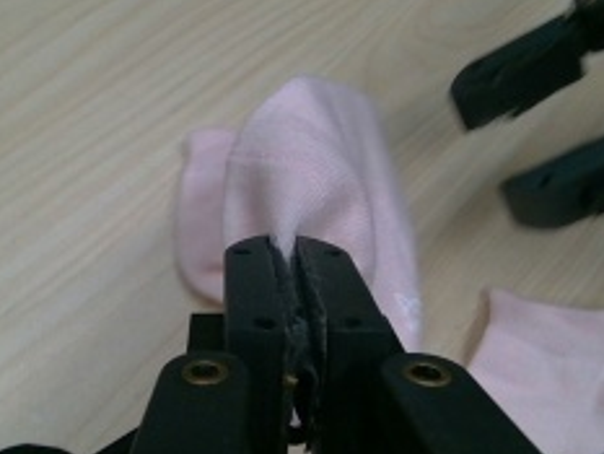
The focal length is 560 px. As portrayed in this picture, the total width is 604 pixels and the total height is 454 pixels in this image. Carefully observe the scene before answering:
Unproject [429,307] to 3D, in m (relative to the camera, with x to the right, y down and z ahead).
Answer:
(0.045, 0.029, 0.207)

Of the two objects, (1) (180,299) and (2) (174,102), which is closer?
(1) (180,299)

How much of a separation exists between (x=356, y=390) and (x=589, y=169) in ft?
0.359

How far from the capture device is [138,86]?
0.232 m

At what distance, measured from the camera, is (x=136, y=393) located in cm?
16.7

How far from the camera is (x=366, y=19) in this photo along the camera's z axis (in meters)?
0.286

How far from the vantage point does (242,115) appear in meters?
0.236

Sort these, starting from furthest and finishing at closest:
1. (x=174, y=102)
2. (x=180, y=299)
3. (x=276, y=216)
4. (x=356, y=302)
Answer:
(x=174, y=102) > (x=180, y=299) > (x=276, y=216) > (x=356, y=302)

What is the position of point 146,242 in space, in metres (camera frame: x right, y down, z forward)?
(-0.056, 0.006, 0.195)

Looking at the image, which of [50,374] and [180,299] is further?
[180,299]

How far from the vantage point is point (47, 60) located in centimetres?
22.9

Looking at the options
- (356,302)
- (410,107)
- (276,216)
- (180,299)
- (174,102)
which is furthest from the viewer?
(410,107)

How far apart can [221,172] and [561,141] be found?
0.156 m

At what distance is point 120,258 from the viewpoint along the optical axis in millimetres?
190

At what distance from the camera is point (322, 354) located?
0.271ft

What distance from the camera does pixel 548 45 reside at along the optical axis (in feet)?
0.611

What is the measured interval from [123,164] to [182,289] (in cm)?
5.7

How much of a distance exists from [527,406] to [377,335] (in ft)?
0.445

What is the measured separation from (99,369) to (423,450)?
132 mm

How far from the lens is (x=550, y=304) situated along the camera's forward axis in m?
0.217

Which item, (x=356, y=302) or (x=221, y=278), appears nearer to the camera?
(x=356, y=302)

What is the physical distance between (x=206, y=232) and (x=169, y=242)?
14 mm

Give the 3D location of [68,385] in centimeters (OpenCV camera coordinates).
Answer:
(-7.2, 4.9, 16.4)
